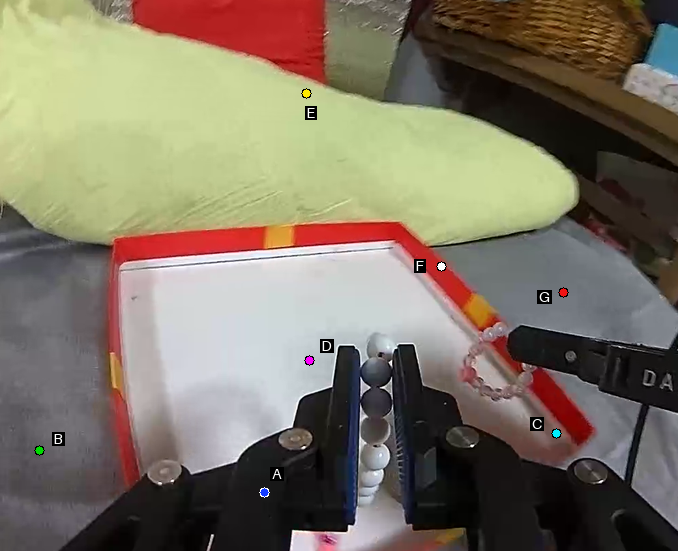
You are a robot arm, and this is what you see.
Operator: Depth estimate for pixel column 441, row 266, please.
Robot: ~35.4 centimetres.
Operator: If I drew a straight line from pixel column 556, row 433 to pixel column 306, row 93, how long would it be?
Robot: ~35.5 centimetres.
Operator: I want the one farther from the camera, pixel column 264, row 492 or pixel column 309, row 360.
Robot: Pixel column 309, row 360.
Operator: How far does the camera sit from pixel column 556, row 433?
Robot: ~24.9 centimetres.
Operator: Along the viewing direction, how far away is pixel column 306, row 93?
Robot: ~36.6 centimetres.
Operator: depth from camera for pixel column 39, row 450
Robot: ~17.5 centimetres.
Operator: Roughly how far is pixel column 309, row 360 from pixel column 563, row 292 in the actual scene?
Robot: ~31.6 centimetres.
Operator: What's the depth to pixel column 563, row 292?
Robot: ~42.7 centimetres.
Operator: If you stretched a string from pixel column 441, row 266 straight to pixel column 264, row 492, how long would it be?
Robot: ~31.2 centimetres.
